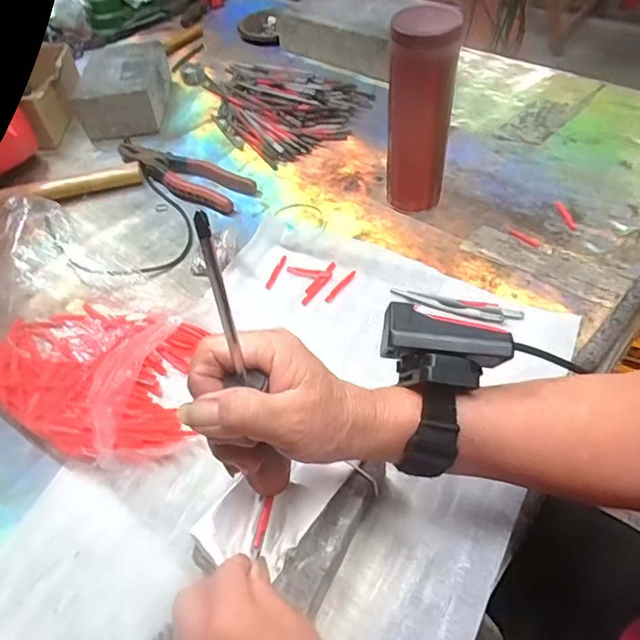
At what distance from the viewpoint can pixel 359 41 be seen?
0.758 m

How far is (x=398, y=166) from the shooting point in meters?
0.542

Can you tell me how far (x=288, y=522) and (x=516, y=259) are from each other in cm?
33.9

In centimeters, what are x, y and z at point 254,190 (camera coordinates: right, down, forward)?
(-7.6, -15.0, 61.1)

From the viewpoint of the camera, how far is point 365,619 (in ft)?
1.062

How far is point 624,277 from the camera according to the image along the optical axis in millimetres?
487

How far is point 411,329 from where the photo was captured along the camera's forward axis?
29.4 cm

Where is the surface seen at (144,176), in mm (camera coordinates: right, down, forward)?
(-213, -173, 639)

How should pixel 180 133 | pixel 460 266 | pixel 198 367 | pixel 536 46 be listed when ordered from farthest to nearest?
pixel 536 46 > pixel 180 133 > pixel 460 266 > pixel 198 367

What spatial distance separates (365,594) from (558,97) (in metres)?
0.667

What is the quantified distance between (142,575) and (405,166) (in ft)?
1.406

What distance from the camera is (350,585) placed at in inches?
13.41

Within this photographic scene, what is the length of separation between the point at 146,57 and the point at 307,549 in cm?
69.1

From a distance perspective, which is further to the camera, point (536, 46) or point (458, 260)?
point (536, 46)

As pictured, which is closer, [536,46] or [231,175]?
[231,175]

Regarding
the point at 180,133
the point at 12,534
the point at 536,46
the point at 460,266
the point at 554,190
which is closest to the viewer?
the point at 12,534

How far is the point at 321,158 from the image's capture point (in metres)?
0.649

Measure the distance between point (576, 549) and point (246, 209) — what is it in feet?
1.508

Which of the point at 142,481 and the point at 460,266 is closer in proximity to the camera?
the point at 142,481

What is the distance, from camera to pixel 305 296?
1.650 ft

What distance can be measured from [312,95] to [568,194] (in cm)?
34.0

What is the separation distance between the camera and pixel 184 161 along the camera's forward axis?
640 mm

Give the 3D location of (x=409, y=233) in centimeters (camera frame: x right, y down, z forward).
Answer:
(9.3, -8.9, 54.5)
